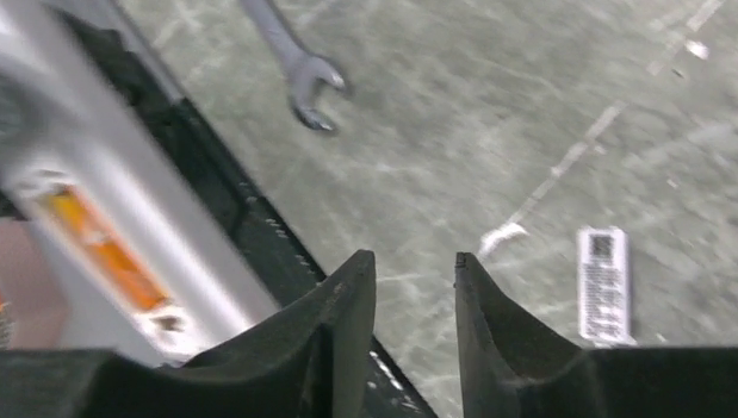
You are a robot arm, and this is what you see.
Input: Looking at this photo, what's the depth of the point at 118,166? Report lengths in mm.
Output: 143
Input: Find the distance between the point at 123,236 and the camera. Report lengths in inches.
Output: 6.0
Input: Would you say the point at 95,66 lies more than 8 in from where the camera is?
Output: No.
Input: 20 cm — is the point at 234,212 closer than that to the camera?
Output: No.
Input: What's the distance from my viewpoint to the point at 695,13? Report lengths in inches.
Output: 8.2
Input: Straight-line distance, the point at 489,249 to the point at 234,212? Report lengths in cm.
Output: 21.7
